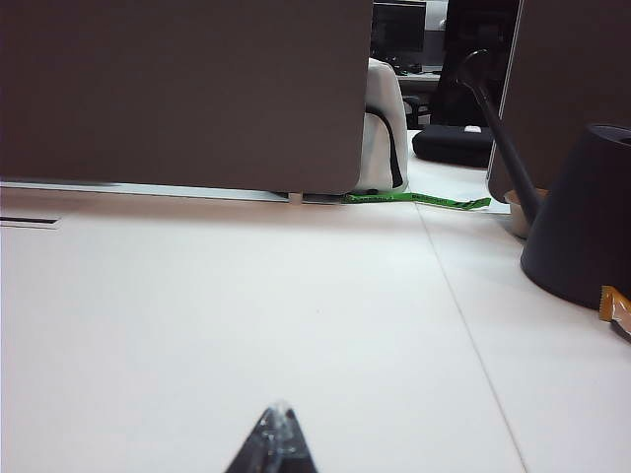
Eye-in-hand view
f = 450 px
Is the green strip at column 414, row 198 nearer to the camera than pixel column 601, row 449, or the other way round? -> pixel column 601, row 449
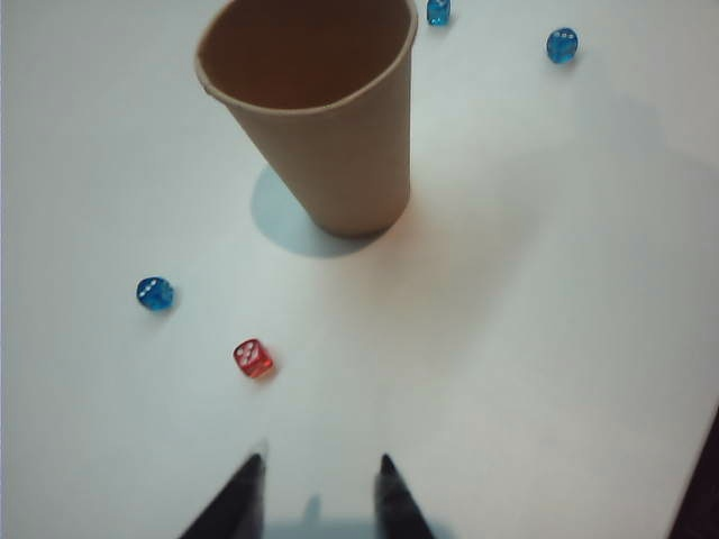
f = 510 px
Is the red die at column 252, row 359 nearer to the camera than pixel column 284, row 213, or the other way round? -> the red die at column 252, row 359
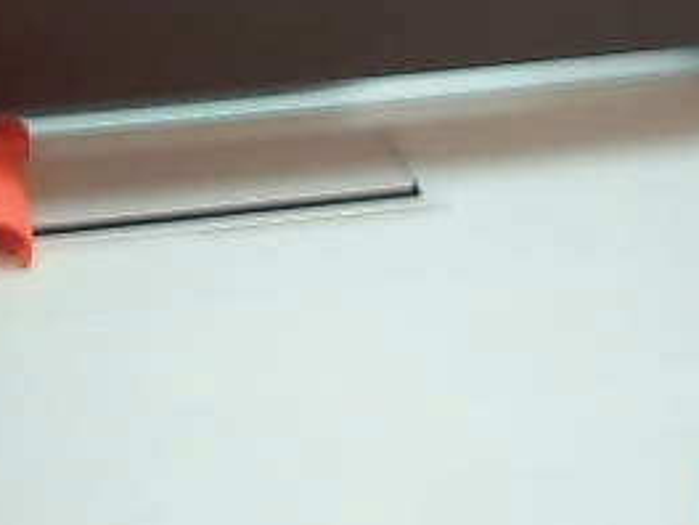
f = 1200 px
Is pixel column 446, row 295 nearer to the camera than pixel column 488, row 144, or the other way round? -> pixel column 446, row 295
